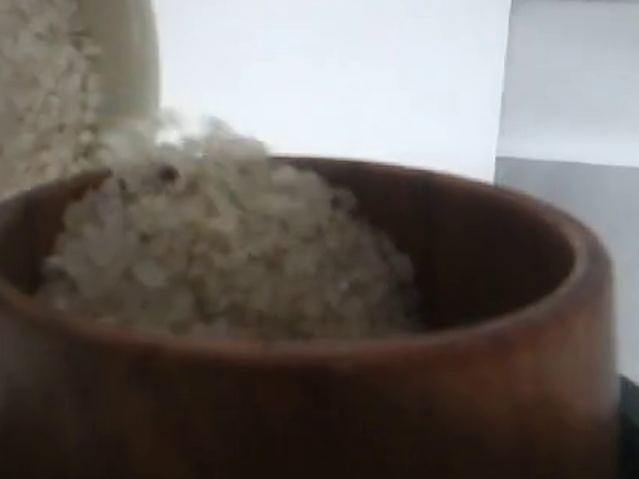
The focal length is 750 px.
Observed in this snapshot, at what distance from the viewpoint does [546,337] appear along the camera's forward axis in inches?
2.80

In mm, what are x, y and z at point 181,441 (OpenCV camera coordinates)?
(-11, 16, 61)

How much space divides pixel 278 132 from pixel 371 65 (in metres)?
0.07

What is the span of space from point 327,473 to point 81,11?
12.3cm

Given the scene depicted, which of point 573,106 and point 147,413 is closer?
point 147,413

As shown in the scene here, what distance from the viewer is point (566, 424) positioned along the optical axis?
2.89 inches

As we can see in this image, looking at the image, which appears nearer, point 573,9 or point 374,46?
point 374,46

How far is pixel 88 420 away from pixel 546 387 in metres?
0.04

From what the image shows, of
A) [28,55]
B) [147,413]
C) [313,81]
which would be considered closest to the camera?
[147,413]

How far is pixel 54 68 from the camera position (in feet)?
0.49

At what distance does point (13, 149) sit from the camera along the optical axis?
0.15m

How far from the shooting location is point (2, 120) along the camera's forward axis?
14.5 cm

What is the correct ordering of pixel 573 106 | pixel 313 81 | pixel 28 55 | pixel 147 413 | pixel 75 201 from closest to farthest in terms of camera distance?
pixel 147 413 → pixel 75 201 → pixel 28 55 → pixel 313 81 → pixel 573 106

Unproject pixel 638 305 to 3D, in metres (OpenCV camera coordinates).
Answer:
(0.168, 0.034, 0.419)

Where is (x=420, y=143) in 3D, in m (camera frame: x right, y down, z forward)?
(0.047, -0.045, 0.357)

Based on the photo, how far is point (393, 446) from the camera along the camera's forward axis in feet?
0.21

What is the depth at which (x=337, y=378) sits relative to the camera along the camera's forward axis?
6.1cm

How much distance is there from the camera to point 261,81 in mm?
265

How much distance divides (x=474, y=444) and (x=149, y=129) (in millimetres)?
116

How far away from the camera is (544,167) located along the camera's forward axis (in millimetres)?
435

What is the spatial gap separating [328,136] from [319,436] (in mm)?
246

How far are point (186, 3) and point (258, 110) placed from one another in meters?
0.05

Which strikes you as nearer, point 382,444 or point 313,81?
point 382,444
